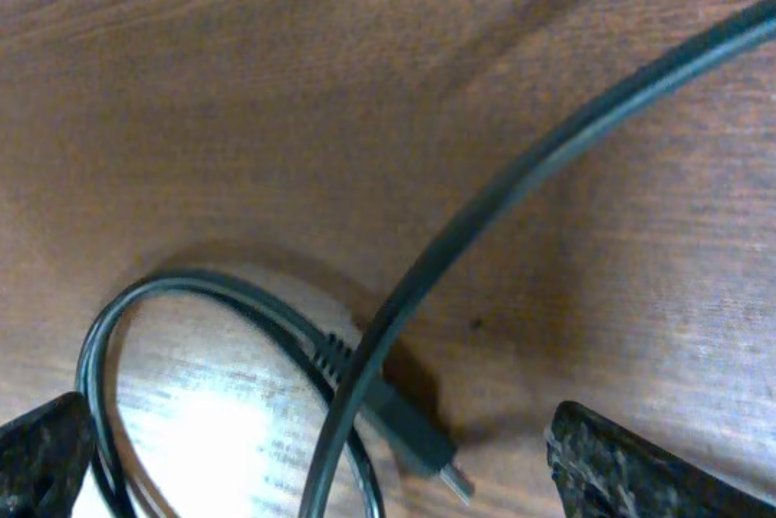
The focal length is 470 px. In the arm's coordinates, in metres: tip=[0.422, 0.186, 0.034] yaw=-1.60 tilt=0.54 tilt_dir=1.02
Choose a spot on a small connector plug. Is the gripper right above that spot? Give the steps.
Small connector plug: pixel (413, 429)
Spot straight below the gripper: (386, 366)
Offset right in the picture ≈ 0.008 m
Offset up in the picture ≈ -0.016 m
Picture right, in the arm's axes = (cos(yaw), sin(yaw)) = (cos(-1.60), sin(-1.60)) = (-0.029, -1.000)
Picture up, in the arm's axes = (-sin(yaw), cos(yaw)) = (1.000, -0.029)
Move = offset right * picture right + offset up * picture up = 0.008 * (-0.029, -1.000) + (-0.016) * (1.000, -0.029) = (-0.016, -0.008) m
New position = tip + move = (0.422, 0.186) + (-0.016, -0.008) = (0.406, 0.178) m
Distance to move = sqrt((-0.016)^2 + (-0.008)^2) = 0.018 m
Lined up (within 0.02 m)? 0.018 < 0.02, so yes
